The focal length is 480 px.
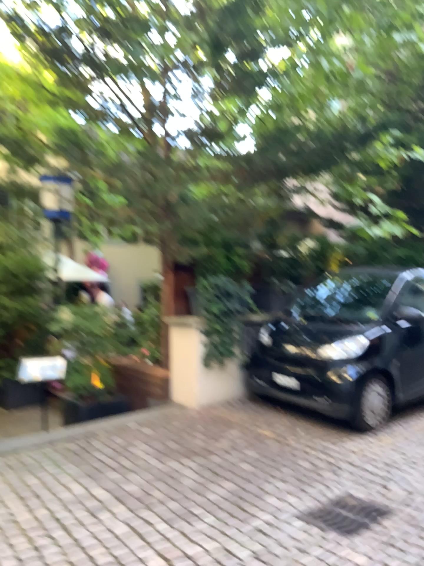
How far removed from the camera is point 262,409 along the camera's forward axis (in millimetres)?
4754

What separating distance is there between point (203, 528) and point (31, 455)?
5.68ft

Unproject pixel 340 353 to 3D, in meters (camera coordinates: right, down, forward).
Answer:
(1.18, 0.71, 4.37)

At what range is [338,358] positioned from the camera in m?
4.36

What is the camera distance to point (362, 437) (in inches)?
161

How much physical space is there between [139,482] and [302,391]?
1837 mm

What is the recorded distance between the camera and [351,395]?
13.8 feet

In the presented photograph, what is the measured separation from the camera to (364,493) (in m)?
3.21

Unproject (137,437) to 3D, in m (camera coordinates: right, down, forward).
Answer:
(-0.63, 1.36, 4.02)

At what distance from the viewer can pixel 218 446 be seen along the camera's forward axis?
3.93 metres

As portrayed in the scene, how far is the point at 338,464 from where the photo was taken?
3.63 m

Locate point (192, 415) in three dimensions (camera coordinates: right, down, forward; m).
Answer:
(-0.18, 1.30, 4.47)

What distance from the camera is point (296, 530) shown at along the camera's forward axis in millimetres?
2688

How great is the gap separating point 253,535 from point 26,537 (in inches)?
48.2

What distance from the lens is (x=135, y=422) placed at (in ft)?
14.0
